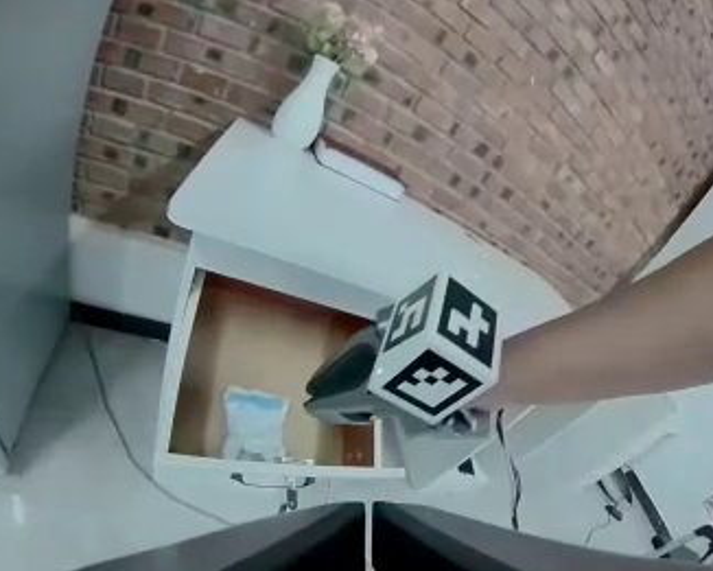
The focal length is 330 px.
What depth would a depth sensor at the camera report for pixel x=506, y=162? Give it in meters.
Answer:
1.130m
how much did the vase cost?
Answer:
Can't tell the vase's price from a photo.
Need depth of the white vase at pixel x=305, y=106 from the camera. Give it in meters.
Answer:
0.793m
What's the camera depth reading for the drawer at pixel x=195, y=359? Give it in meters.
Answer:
0.490m
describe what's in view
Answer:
An arm with a marker-cube gripper device reaches into an open white drawer with a blue and white packet inside, below a white top with a vase of flowers against a brick wall.
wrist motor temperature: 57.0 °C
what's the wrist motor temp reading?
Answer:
The wrist motor reads 57.0 °C.
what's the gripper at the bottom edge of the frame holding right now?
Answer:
Nothing, its jaws look empty.
